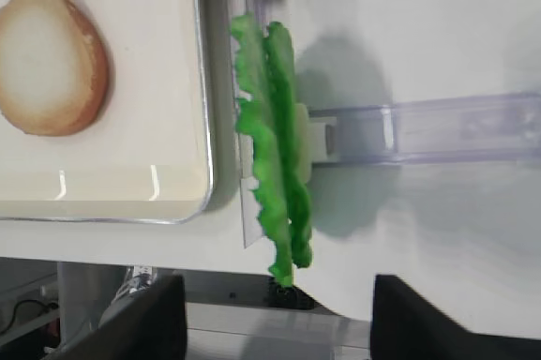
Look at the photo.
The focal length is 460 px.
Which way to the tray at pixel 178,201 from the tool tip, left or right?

Left for the tray at pixel 178,201.

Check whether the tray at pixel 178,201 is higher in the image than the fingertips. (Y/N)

Y.

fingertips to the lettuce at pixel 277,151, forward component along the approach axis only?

2.0 inches more.

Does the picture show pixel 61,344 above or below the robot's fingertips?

In the picture, pixel 61,344 is below the robot's fingertips.

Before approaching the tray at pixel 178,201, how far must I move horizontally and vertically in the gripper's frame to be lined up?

Go 2.6 inches left and 1.6 inches down.

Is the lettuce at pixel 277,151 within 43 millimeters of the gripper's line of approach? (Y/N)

Y.

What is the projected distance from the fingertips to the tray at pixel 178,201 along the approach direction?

Estimated 7.3 inches.

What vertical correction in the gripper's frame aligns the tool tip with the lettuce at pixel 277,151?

It's 1.1 inches up in the gripper's frame.

